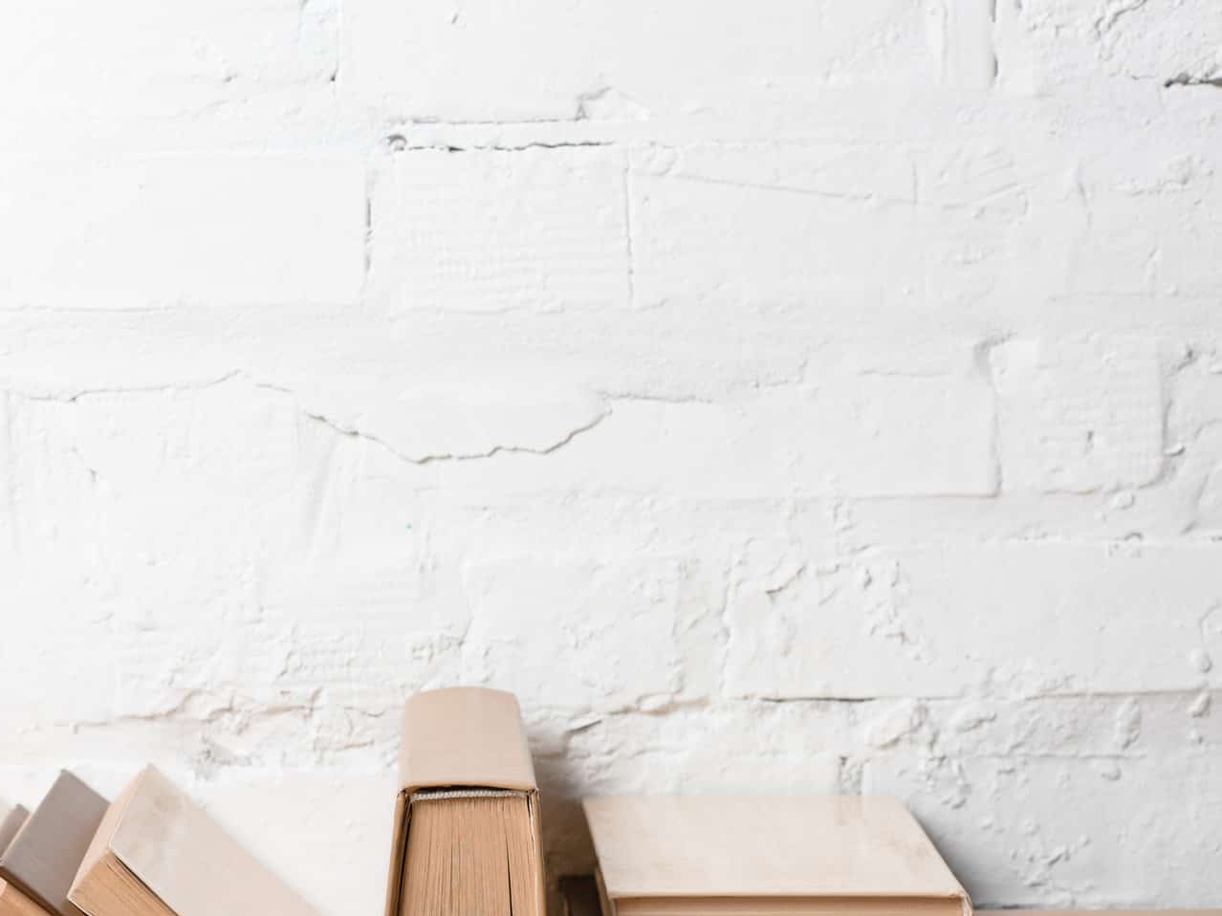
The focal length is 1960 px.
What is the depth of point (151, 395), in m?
0.799
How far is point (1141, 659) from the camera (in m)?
0.800
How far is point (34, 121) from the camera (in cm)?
79.2
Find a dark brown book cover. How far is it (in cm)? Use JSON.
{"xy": [50, 886], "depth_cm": 67.4}
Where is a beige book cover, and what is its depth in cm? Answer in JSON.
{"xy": [777, 890], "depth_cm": 69.4}
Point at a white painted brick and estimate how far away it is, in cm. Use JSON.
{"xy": [58, 232], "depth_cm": 79.3}
